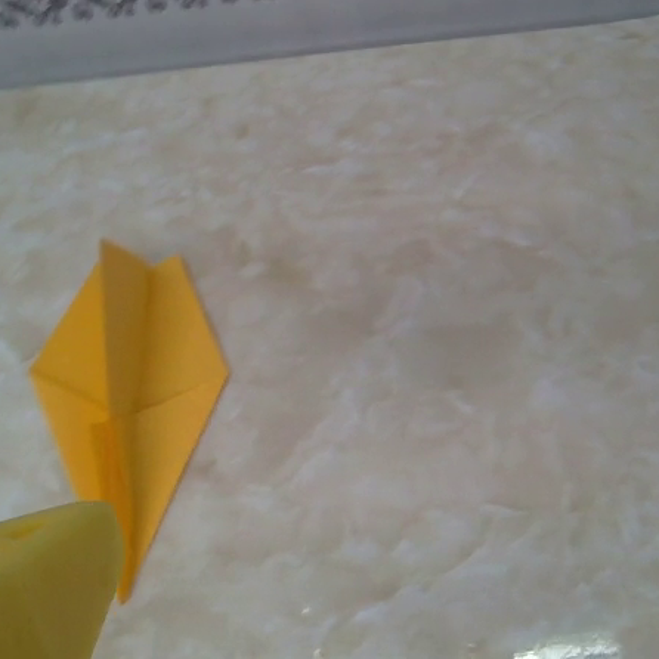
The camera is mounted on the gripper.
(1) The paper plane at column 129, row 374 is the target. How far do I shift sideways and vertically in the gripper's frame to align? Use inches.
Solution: Left 6.0 in; down 4.0 in
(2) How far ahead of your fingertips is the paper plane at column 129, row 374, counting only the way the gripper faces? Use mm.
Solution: About 211 mm
